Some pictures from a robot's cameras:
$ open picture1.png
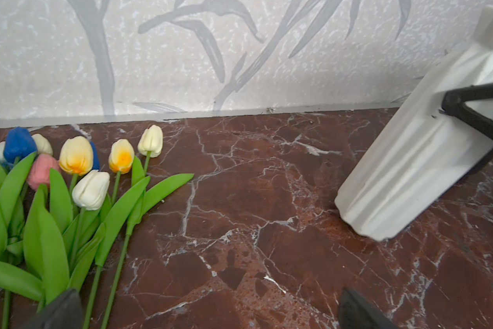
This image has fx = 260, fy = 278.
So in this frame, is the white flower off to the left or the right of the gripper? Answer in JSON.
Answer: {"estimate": "left"}
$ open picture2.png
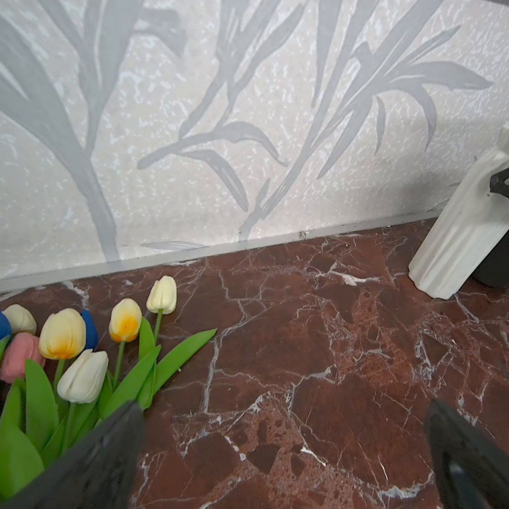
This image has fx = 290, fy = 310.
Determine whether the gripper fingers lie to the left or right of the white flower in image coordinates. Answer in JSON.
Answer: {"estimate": "right"}
